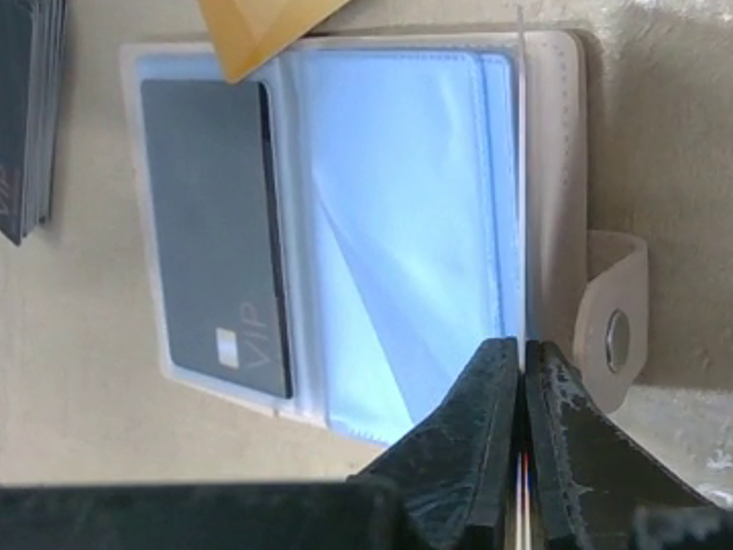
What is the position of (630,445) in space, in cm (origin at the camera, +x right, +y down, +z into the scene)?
(2.8, 1.8, 9.3)

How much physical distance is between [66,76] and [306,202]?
13.0cm

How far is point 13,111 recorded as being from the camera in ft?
1.04

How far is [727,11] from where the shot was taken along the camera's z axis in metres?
0.15

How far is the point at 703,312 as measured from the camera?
163mm

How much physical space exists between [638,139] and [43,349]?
0.27 m

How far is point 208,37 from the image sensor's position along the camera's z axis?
254 millimetres

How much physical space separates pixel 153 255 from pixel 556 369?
184 mm

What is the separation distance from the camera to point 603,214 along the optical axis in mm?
174

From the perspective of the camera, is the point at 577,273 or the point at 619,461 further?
the point at 577,273

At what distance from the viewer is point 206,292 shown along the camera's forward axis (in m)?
0.26

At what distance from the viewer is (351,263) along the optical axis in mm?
217

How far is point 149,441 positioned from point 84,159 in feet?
0.32

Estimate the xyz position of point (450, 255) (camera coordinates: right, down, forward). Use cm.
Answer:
(1.9, -0.4, 19.2)

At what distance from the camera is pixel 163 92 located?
257 mm

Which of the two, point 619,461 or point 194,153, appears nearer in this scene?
point 619,461

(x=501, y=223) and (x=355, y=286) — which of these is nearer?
(x=501, y=223)

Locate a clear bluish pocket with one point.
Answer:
[400,231]
